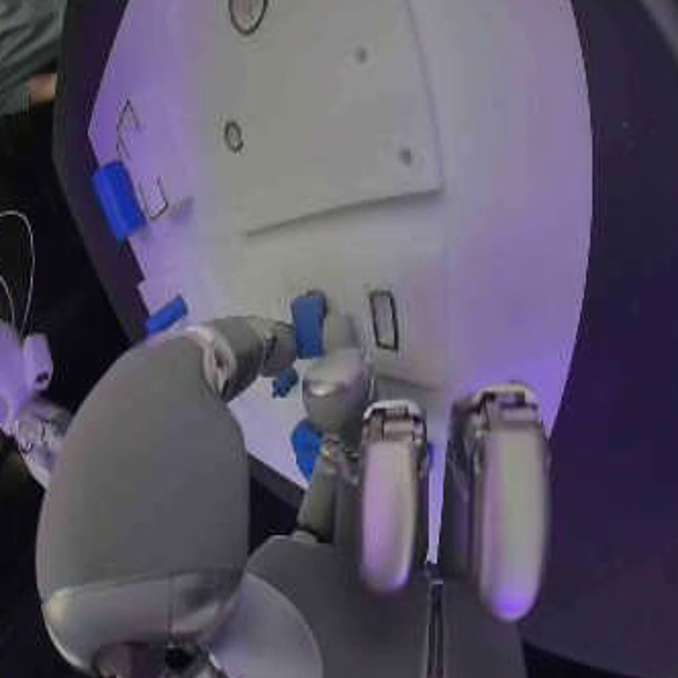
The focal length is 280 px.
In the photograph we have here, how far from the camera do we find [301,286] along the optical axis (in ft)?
0.465

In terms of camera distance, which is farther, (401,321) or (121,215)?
(121,215)

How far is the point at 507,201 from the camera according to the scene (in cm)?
8.1

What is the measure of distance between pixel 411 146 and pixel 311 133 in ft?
0.128

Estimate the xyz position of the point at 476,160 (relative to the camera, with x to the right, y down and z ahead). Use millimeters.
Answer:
(46, -47, 81)

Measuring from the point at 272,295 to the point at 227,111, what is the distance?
0.084 meters

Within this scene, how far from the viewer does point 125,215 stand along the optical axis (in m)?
0.189

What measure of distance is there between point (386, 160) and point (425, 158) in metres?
0.014

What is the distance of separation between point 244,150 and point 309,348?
8.3cm

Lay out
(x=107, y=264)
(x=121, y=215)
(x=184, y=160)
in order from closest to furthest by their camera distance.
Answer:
(x=184, y=160), (x=121, y=215), (x=107, y=264)

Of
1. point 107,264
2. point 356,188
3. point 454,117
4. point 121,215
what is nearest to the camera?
point 454,117

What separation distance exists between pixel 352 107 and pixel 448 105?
0.032m

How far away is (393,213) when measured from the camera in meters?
0.105

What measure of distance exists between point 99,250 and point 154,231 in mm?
291

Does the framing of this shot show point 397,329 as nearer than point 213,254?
Yes

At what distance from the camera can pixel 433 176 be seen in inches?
3.36

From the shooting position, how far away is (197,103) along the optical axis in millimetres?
115

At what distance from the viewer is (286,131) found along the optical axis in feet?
0.336

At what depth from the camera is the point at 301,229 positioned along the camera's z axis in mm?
131

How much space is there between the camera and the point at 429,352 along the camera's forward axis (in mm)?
117

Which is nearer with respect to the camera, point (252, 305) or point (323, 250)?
point (323, 250)

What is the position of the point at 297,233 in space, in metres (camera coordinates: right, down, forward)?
(-0.020, -0.042, 0.133)

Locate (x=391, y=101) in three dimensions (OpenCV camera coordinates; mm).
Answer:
(19, -62, 80)
